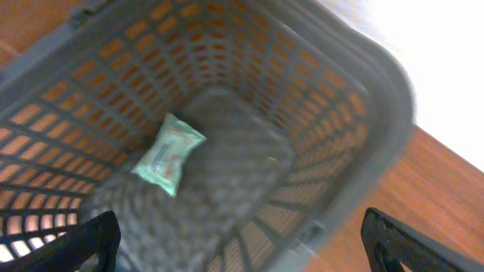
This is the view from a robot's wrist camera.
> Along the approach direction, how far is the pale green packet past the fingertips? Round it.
Roughly 27 centimetres.
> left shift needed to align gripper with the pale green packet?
Yes.
